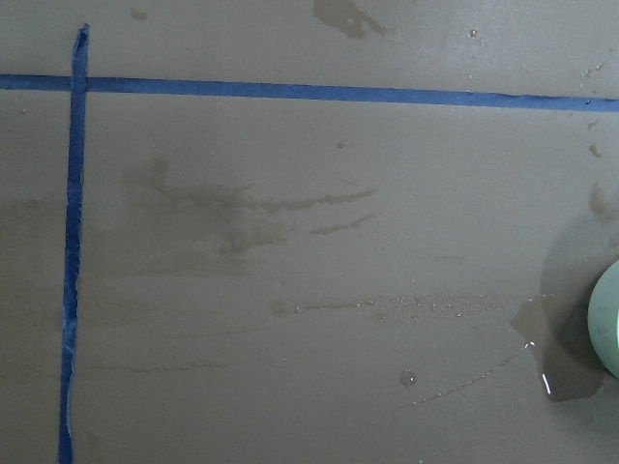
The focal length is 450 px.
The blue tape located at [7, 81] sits 29.8 cm from the camera.
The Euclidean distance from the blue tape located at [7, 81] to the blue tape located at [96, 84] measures 5.8 cm.
